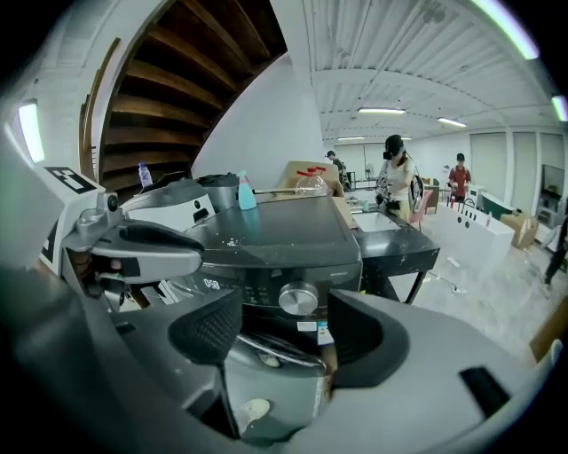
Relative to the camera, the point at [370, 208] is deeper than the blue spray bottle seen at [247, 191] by fifty-eight centimetres.
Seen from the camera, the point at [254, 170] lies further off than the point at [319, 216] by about one hundred twenty-one centimetres.
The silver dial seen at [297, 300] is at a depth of twenty centimetres.
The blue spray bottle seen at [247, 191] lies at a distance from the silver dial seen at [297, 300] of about fifty-five centimetres.
